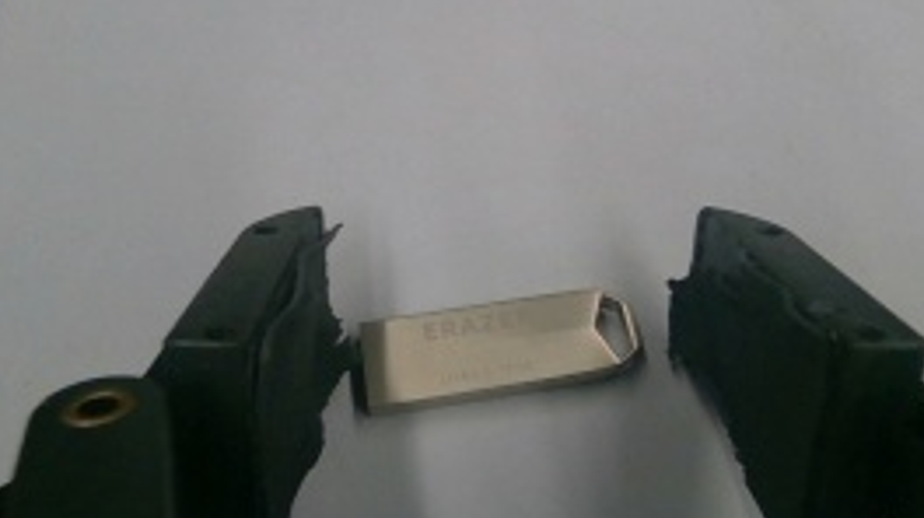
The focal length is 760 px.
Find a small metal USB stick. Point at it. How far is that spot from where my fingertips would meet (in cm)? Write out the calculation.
Where the fingertips would meet: pixel (506, 262), depth ≈ 11.2 cm
Small metal USB stick: pixel (547, 341), depth ≈ 10.7 cm
Forward = object depth - fingertip depth = 10.7 - 11.2 = -0.5 cm
Right of the fingertips ≈ 0.5 cm
Down from the fingertips ≈ 1.1 cm
Distance = sqrt(forward^2 + right^2 + down^2) = sqrt((-0.5)^2 + 0.5^2 + 1.1^2) = 1.3 cm
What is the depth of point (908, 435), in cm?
6.3
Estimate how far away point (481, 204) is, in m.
0.12
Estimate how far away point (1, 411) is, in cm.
10.3
